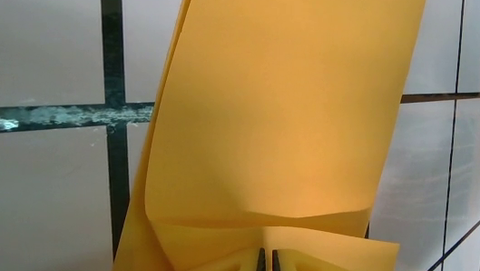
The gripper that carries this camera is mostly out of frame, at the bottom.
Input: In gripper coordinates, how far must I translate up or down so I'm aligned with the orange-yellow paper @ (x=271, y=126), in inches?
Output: Up: 1.2 in
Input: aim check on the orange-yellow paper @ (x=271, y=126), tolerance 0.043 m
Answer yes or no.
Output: Yes
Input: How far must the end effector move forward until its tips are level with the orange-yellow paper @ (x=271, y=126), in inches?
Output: 0.8 in
